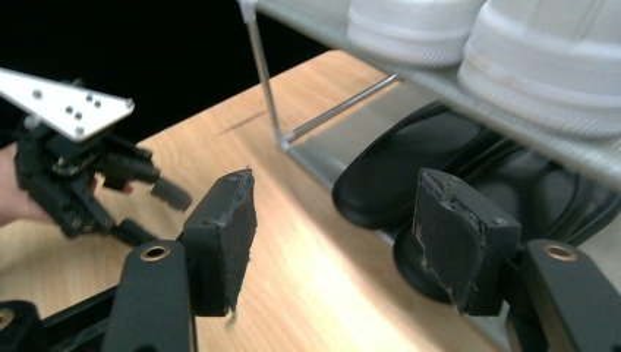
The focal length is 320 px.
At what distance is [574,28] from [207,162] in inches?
16.00

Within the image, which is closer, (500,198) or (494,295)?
(494,295)

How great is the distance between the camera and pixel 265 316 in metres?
0.297

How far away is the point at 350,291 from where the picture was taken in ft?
0.996

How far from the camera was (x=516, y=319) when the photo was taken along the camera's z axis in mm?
66

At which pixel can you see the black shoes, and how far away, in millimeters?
[418, 160], 353 millimeters

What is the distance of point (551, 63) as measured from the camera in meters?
0.124

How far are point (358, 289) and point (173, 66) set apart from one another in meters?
0.938

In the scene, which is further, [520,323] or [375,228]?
[375,228]

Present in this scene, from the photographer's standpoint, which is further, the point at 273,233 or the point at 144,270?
the point at 273,233

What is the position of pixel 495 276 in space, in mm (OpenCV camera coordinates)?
(42, 23, 71)

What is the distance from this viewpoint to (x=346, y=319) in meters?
0.288

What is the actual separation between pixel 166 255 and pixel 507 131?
0.154 metres

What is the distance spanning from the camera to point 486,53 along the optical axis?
0.144 metres

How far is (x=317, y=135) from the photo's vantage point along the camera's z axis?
444 mm

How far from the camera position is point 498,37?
0.136 meters

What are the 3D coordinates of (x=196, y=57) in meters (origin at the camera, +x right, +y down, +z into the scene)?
(-0.361, -0.377, 1.017)

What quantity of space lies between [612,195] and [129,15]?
102.7 cm

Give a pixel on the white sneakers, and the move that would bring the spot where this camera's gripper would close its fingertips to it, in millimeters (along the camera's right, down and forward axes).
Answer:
[513,44], offset (76, -61, 18)
